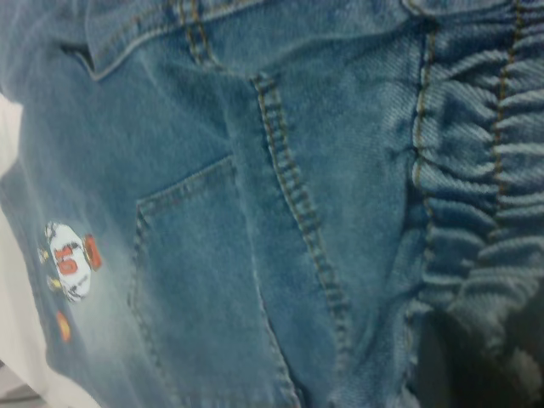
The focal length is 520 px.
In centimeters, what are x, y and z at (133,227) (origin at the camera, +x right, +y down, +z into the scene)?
(-7.6, 1.0, 29.3)

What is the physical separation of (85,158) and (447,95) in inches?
8.88

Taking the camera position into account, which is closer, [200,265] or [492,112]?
[492,112]

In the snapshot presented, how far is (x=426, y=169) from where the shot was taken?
163mm

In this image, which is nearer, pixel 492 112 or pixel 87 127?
pixel 492 112

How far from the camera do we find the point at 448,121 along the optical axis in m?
0.155

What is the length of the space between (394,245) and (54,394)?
438 millimetres

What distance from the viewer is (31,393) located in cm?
55.6

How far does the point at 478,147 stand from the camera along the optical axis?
0.154 metres

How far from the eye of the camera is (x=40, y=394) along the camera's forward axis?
541 millimetres

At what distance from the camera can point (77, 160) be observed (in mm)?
317

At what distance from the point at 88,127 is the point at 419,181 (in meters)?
0.207

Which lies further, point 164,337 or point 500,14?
point 164,337

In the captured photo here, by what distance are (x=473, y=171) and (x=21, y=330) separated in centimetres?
53.9

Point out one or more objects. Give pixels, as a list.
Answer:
- gathered waistband [484, 169]

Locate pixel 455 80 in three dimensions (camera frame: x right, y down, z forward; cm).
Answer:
(5.4, -3.7, 15.1)

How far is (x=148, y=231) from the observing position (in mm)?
284

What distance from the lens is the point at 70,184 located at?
1.092 ft
